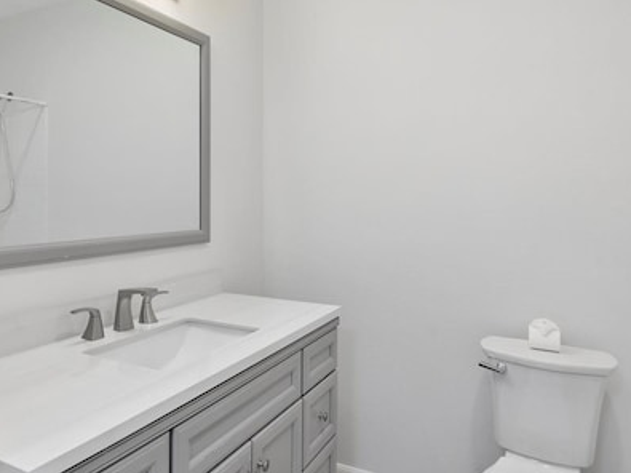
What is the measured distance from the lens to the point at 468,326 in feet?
6.49

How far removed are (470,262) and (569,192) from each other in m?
0.45

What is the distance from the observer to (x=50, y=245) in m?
1.30

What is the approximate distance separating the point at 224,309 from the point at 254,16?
1.40m

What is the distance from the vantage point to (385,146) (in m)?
2.06

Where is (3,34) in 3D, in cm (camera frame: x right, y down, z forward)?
(-80, -52, 117)

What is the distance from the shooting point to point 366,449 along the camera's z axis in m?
2.22

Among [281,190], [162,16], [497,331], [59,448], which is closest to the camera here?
[59,448]

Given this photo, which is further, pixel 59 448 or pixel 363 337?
pixel 363 337

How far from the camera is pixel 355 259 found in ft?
7.13

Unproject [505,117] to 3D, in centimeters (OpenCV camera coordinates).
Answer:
(75, -47, 185)

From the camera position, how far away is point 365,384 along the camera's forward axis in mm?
2201

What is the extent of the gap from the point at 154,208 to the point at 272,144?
2.63 ft

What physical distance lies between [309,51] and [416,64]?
523mm

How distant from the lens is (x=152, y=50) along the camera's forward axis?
5.35 ft

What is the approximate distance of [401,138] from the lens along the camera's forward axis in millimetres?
2033

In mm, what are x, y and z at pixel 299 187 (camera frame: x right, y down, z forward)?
(-78, -239, 2262)

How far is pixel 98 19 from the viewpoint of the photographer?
55.8 inches

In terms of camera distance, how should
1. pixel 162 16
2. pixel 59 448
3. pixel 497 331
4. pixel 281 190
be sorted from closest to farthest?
pixel 59 448 → pixel 162 16 → pixel 497 331 → pixel 281 190

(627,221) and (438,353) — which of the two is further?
(438,353)

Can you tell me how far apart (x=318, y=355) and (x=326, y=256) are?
64 centimetres

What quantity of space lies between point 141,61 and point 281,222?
1.00 meters

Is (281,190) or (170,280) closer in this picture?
(170,280)
